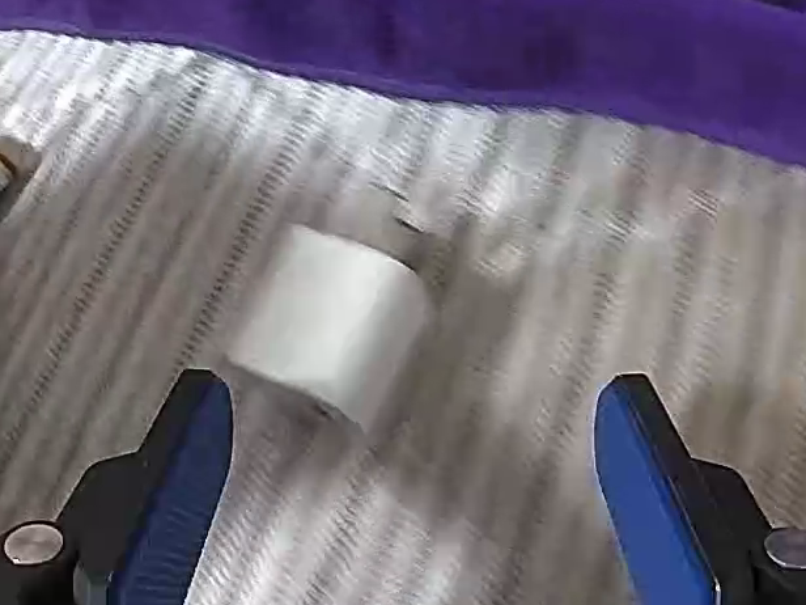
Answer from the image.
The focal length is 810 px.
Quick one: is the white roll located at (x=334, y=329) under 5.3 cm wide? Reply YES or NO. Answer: YES
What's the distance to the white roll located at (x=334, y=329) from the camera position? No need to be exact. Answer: about 13 cm
